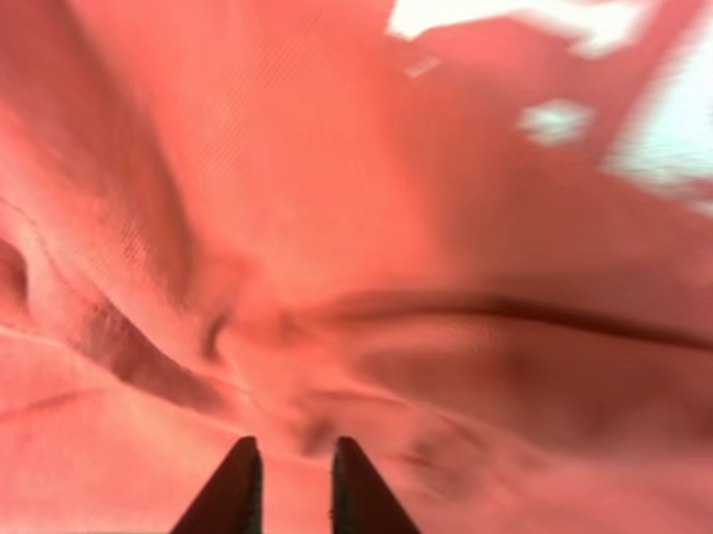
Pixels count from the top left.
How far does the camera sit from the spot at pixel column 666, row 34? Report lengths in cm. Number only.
10.5
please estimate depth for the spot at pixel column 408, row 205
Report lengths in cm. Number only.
11.4
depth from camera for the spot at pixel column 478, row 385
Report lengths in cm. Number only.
13.0
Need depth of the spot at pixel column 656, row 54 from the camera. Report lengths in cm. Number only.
10.6
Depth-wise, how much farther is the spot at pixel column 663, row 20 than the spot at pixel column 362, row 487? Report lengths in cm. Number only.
3.1
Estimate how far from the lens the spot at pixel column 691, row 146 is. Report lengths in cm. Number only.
11.4
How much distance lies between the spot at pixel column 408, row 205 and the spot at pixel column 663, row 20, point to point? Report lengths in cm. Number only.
5.7
